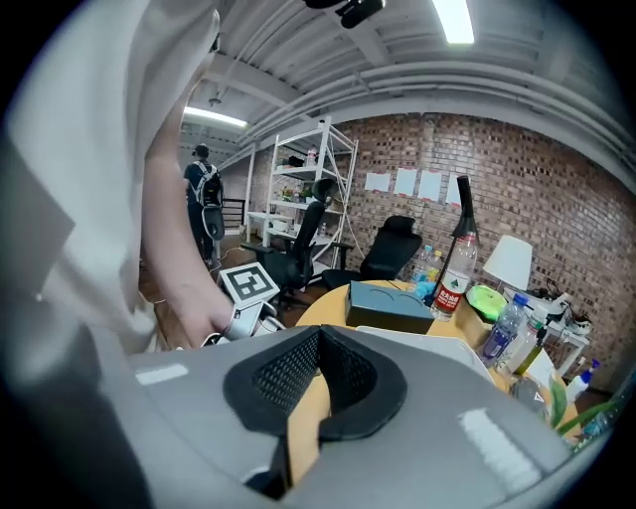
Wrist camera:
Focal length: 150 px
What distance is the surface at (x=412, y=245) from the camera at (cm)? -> 111.3 cm
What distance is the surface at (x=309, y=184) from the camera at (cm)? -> 228.4 cm
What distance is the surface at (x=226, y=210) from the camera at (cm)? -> 345.9 cm
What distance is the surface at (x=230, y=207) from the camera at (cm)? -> 348.3 cm
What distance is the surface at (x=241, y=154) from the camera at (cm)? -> 386.8 cm
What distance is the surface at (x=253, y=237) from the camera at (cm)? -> 339.9 cm
